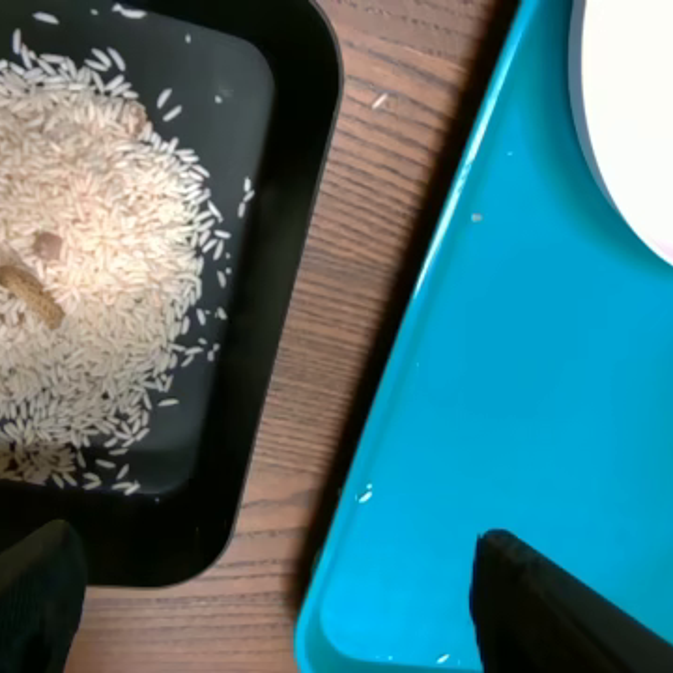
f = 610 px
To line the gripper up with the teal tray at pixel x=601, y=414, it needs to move 14.3 cm to the right.
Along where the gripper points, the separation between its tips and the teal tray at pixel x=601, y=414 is 15.5 cm.
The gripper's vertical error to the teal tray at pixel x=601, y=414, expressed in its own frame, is 7.6 cm down.
